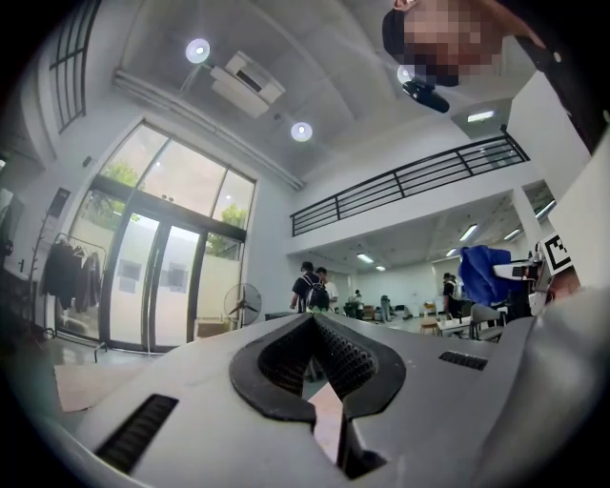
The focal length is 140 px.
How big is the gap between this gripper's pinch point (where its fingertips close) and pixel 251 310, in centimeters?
303.3

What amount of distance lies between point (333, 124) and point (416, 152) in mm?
2584

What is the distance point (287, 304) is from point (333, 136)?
527.6cm

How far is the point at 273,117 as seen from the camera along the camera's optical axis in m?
3.329

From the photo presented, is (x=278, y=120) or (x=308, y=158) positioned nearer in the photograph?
(x=278, y=120)

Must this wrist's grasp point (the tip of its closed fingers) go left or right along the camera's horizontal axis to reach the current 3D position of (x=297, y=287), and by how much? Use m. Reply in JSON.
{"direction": "left", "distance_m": 0.185}

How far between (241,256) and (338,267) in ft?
14.401

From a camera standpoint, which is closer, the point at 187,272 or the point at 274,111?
the point at 187,272

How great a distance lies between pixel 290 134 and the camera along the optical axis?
3.900 m

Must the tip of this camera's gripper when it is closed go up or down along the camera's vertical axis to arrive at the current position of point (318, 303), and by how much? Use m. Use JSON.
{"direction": "down", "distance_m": 0.717}

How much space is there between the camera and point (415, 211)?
226.1 cm

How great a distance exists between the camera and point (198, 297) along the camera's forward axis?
2.310 m

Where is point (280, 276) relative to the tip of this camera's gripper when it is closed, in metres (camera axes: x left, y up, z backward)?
(0.780, -0.816, -3.598)

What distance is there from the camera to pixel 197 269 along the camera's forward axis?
94.80 inches

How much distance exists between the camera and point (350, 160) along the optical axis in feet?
12.251

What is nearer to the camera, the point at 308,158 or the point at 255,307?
the point at 255,307

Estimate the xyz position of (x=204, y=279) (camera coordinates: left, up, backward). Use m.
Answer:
(2.126, -0.724, -2.496)

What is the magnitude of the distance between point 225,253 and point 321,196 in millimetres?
2928

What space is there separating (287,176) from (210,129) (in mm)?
2549

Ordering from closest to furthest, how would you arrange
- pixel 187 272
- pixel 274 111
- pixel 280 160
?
1. pixel 187 272
2. pixel 274 111
3. pixel 280 160

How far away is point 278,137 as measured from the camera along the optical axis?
3935 mm

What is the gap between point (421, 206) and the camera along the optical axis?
7.211ft

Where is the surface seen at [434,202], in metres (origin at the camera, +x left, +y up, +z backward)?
(-2.205, 0.738, -2.064)

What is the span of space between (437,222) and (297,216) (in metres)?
3.774

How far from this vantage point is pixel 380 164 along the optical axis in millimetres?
3099

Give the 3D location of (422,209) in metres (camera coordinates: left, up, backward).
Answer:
(-2.014, 0.622, -2.178)

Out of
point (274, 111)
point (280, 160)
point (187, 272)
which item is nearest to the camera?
point (187, 272)
